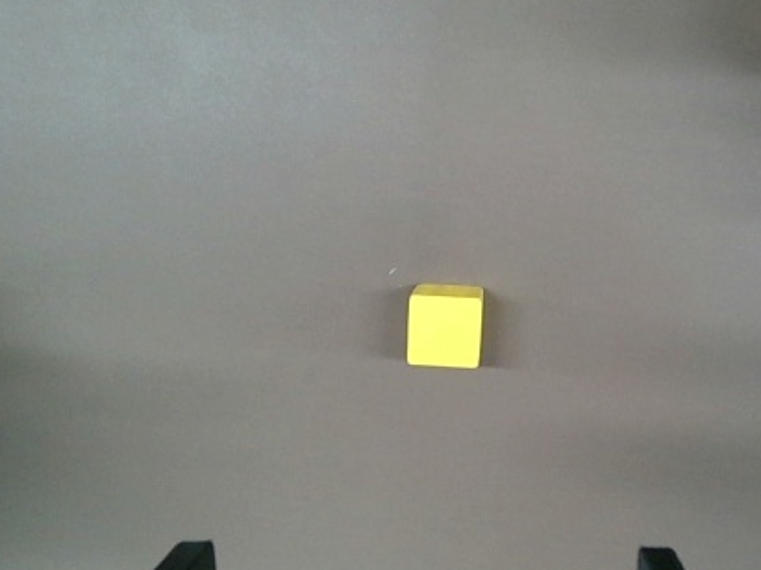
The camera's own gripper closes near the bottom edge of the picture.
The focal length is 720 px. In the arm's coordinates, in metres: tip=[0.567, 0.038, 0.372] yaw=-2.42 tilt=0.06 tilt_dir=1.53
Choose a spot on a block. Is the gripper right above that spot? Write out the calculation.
Block: at (443, 326)
Going straight down, the gripper lands at: (480, 315)
Gap right in the picture ≈ -0.025 m
Gap up in the picture ≈ -0.007 m
Picture right, in the arm's axes = (cos(yaw), sin(yaw)) = (cos(-2.42), sin(-2.42)) = (-0.751, -0.661)
Picture up, in the arm's axes = (-sin(yaw), cos(yaw)) = (0.661, -0.751)
Move = gap right × picture right + gap up × picture up = -0.025 × (-0.751, -0.661) + (-0.007) × (0.661, -0.751) = (0.014, 0.022) m
Goal = tip + move = (0.567, 0.038) + (0.014, 0.022) = (0.581, 0.060) m
Length of the move = √(0.014² + 0.022²) = 0.026 m
Lined up (within 0.02 m)? 0.026 ≥ 0.02, so no
